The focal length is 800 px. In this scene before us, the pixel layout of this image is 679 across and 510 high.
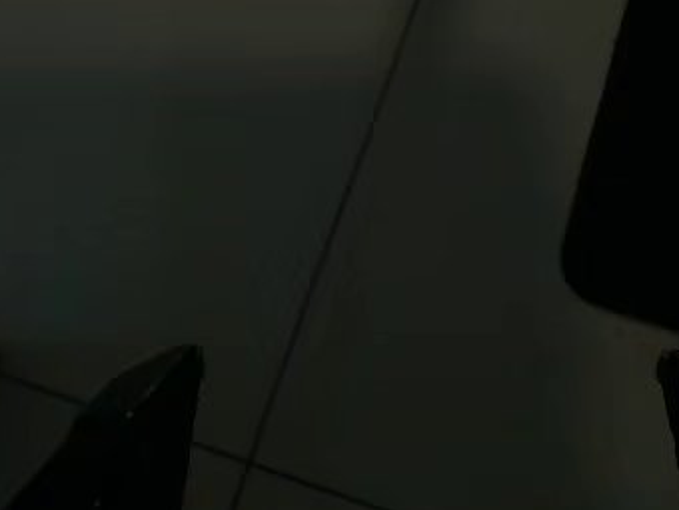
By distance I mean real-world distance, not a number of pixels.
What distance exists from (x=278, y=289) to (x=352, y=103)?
0.196 metres

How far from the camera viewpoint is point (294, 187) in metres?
0.737

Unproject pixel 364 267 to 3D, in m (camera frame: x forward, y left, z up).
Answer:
(0.717, -0.023, -0.011)

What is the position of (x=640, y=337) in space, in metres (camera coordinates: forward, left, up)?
(0.703, -0.270, -0.074)

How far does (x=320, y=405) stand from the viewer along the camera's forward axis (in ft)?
2.229

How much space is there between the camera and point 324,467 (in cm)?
66.5

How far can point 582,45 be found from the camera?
31.22 inches

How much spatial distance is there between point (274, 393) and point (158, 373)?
592mm

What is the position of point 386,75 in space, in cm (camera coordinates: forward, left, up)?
(77.7, -4.6, 17.3)

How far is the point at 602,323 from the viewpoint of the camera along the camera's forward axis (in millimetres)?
707

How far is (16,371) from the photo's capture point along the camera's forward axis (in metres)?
0.674

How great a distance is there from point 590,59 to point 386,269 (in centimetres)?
30.1

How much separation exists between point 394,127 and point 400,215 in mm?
89

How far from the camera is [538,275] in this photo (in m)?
0.721

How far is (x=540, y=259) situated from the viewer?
0.725 m

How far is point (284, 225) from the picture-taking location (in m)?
0.725
